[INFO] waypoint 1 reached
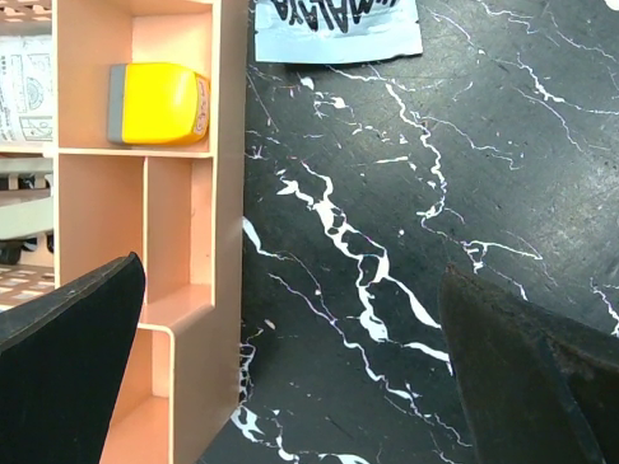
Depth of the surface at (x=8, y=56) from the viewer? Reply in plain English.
It's roughly 30.3 cm from the lens.
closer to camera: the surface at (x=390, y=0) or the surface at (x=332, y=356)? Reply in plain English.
The closer one is the surface at (x=390, y=0).
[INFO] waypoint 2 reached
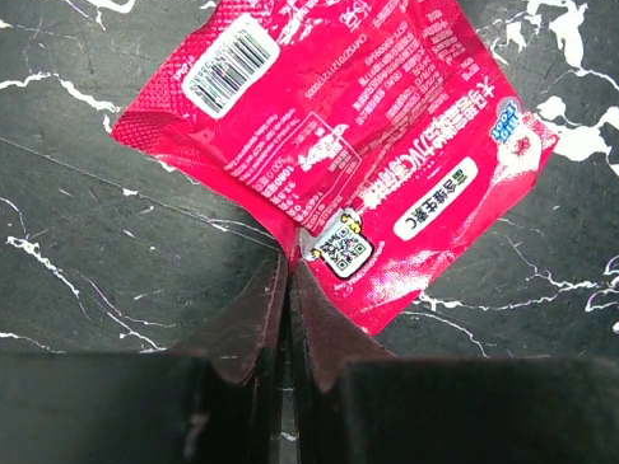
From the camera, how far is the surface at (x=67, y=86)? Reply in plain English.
14.4 cm, roughly.
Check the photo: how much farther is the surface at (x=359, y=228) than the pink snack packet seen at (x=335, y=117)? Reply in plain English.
That's about 2.6 cm.
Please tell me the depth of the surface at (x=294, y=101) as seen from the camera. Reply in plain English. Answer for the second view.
The depth is 11.8 cm.
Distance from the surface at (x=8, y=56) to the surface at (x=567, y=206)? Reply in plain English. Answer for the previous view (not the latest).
approx 34.3 cm
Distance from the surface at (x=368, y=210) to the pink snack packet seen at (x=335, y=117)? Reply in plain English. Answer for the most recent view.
My estimate is 3.5 cm.
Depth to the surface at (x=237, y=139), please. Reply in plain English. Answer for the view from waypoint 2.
Depth: 11.8 cm.
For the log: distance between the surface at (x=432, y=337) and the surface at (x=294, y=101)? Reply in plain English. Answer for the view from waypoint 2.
Looks like 8.8 cm.
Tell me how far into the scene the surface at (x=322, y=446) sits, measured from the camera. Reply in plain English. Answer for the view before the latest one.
About 31.3 cm from the camera.
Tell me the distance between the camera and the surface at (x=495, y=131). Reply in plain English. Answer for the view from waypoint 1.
Looks like 26.7 cm.
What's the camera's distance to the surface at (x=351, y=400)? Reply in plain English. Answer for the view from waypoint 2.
The camera is 3.4 cm from the surface at (x=351, y=400).
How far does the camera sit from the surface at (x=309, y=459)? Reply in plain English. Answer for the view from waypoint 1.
Its depth is about 31.6 cm.
